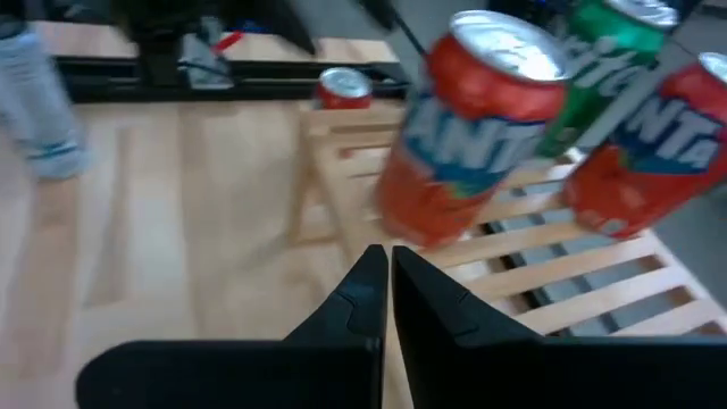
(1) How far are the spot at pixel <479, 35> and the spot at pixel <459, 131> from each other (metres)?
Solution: I get 0.042 m.
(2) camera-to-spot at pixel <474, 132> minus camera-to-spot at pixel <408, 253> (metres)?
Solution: Close to 0.068 m.
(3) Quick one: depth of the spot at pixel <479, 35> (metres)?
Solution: Somewhere near 0.160 m.
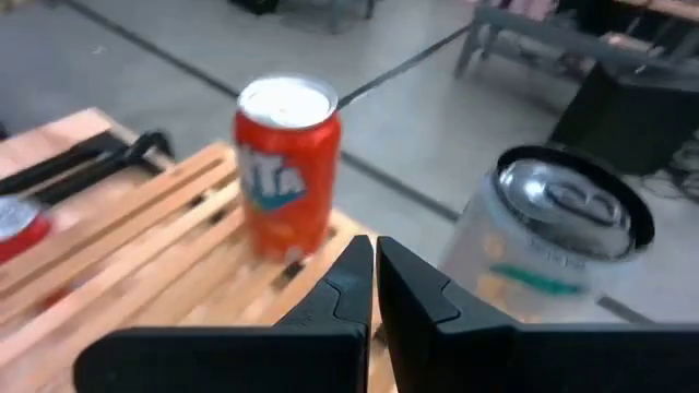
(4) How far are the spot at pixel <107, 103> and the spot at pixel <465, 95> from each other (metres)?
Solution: I get 2.324 m.
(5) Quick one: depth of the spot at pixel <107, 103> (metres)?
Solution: Somewhere near 2.046 m.
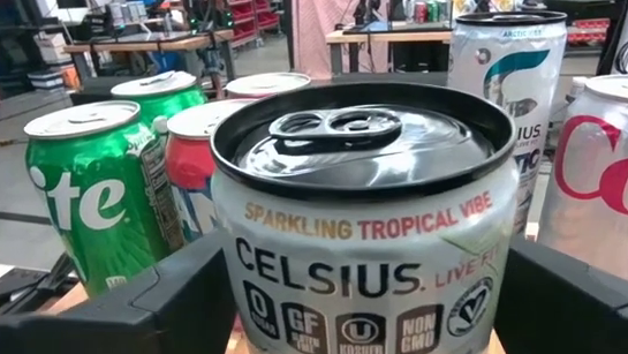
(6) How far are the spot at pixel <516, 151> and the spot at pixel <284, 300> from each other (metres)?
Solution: I get 0.180 m.
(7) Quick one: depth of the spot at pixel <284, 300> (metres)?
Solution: Somewhere near 0.060 m.
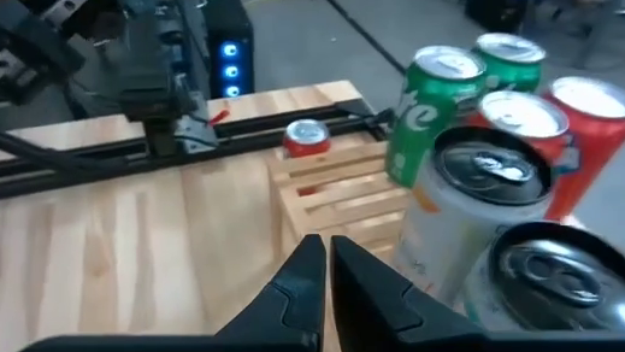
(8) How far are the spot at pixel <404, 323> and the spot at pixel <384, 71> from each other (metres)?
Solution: I get 2.809 m.
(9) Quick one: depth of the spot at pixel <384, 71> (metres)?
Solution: Somewhere near 2.729 m.
